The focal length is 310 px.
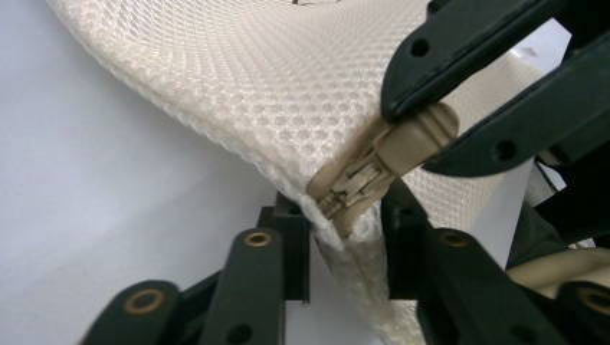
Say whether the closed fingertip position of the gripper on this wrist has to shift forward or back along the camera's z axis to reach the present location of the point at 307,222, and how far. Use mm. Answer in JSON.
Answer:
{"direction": "back", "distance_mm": 43}

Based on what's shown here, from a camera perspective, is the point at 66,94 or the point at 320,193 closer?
the point at 320,193

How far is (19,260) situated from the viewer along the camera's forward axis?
0.254ft

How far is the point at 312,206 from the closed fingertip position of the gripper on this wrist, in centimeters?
4.4

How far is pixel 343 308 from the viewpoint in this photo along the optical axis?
0.11 metres

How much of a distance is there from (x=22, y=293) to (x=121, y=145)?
47 millimetres

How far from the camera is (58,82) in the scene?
0.10 metres

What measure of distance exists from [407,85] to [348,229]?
0.03 m

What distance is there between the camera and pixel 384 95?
5.4cm

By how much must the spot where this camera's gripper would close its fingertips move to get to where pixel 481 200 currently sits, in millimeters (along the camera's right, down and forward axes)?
(83, 7, 49)

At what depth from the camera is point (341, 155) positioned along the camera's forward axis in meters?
0.07

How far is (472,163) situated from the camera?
0.05 m

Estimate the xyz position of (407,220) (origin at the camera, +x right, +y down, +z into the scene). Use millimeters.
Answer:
(23, 11, 69)

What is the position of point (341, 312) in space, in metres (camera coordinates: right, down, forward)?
(0.013, 0.048, 0.107)

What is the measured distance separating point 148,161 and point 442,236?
0.09m

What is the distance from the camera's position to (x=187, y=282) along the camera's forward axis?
0.299 ft

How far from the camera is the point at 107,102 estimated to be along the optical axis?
106mm

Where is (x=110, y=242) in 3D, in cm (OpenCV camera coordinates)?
(-5.5, 2.0, 8.8)

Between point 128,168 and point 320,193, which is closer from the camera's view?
point 320,193

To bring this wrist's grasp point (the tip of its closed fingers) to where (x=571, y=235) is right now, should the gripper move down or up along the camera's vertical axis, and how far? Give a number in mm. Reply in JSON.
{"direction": "down", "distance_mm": 58}

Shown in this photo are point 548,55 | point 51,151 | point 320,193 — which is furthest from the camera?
point 548,55

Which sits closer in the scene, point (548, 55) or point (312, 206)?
point (312, 206)

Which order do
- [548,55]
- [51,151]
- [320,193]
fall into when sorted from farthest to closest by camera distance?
[548,55], [51,151], [320,193]

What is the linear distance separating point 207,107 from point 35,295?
0.06 metres

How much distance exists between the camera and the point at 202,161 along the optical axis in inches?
4.39

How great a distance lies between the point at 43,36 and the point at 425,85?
0.419 feet

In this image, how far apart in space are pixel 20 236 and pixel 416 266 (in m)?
0.10
